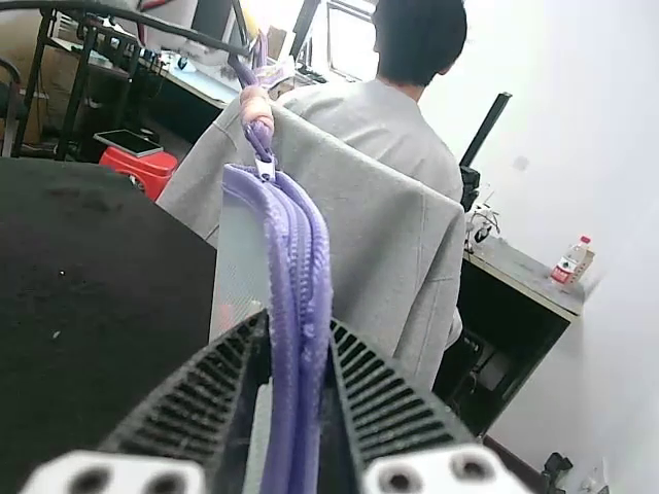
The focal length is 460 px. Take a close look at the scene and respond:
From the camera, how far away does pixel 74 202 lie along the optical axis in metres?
0.647

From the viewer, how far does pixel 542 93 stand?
202.1cm

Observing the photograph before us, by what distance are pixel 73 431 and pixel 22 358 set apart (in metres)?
0.087

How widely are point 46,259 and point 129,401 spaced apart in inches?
8.56

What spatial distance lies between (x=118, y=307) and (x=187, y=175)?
40.2cm

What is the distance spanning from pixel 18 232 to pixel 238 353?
54.5 cm

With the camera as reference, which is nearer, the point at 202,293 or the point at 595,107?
the point at 202,293

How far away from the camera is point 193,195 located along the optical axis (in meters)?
0.842

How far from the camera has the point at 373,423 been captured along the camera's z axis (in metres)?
0.089

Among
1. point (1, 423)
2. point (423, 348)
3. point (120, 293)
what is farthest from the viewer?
point (423, 348)

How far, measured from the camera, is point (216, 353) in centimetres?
10.8

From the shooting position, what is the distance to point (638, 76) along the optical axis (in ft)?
6.025

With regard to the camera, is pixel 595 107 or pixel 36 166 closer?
pixel 36 166

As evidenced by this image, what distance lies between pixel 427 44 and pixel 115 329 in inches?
29.22

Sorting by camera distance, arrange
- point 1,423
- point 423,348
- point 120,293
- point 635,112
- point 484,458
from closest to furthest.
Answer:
point 484,458, point 1,423, point 120,293, point 423,348, point 635,112

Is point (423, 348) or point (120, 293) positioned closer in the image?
point (120, 293)

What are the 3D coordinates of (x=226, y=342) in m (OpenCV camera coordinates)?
(-0.027, 0.023, 0.111)

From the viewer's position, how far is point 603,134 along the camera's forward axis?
189.9cm

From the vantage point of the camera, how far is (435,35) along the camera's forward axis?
2.878ft

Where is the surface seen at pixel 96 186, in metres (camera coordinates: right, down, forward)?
(-0.369, -0.093, 0.712)

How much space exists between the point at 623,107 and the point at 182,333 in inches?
78.80

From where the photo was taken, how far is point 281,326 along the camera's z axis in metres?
0.119

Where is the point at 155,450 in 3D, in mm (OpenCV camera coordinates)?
(-31, 35, 81)
